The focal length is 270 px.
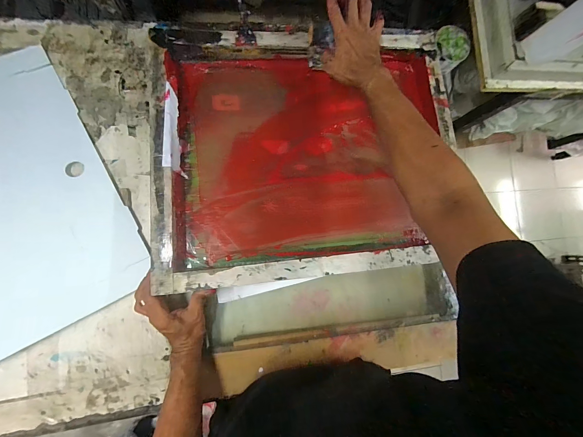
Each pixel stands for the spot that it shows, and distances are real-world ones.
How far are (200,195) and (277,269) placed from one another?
188mm

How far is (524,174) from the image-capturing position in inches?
62.54

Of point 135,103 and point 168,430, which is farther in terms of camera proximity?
point 135,103

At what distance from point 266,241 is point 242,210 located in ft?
0.234

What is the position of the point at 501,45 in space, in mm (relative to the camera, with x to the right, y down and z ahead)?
(508, -417, 642)

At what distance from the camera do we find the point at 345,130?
52.7 centimetres

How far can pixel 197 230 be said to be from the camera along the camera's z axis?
0.454 metres

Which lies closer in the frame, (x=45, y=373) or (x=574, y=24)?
(x=45, y=373)

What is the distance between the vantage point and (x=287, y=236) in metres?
0.478

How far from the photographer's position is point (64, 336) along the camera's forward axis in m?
0.449

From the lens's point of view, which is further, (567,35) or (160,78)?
(567,35)

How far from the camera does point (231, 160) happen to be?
0.487 metres

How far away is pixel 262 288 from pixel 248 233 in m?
0.114

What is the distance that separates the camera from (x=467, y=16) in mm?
707

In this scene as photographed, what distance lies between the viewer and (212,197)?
1.542ft

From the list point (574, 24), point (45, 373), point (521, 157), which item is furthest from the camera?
point (521, 157)

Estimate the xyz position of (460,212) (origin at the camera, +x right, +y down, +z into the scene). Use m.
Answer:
(0.186, -0.006, 0.293)

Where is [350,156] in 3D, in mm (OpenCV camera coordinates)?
(115, -120, 517)

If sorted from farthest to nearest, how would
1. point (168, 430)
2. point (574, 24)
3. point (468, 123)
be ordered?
point (468, 123) > point (574, 24) > point (168, 430)

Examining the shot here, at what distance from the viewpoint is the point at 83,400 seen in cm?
44.7

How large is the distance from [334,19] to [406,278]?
509mm

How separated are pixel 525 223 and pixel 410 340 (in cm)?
166.4

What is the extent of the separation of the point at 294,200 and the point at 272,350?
0.285 meters
